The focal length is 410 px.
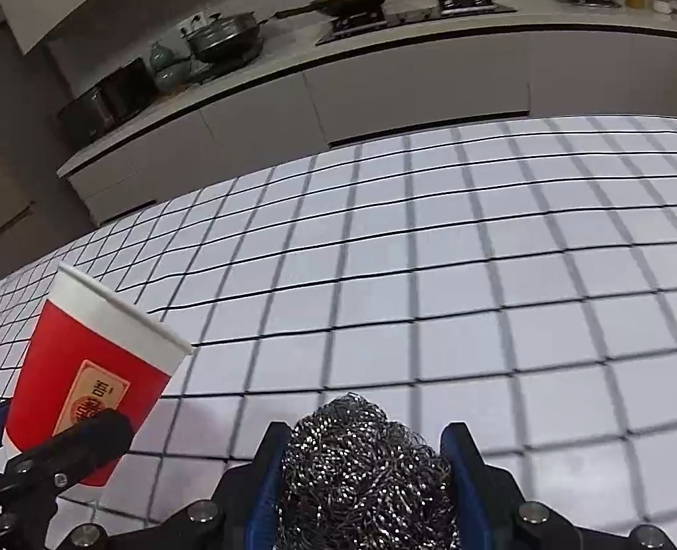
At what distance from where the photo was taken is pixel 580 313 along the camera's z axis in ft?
0.574

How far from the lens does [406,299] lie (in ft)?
0.715

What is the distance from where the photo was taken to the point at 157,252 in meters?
0.361

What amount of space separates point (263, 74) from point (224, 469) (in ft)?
4.783

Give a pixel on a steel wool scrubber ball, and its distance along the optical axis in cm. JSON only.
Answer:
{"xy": [368, 502], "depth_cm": 8.0}

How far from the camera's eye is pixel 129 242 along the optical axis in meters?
0.409

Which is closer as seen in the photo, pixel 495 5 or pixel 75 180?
pixel 495 5

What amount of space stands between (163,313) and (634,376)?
0.978 ft

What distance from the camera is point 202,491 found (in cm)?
16.4

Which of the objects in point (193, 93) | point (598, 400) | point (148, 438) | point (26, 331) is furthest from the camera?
point (193, 93)

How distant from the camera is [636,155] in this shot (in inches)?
10.21

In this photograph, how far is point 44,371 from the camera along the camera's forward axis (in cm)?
10.2

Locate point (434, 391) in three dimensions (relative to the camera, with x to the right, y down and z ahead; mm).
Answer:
(42, 51, 171)

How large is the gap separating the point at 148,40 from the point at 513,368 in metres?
2.274

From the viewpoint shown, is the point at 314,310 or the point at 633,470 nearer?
the point at 633,470

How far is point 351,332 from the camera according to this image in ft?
0.695

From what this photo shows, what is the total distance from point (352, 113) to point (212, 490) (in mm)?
1417

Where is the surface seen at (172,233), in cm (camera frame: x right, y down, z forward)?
(-16.3, -4.4, 37.9)
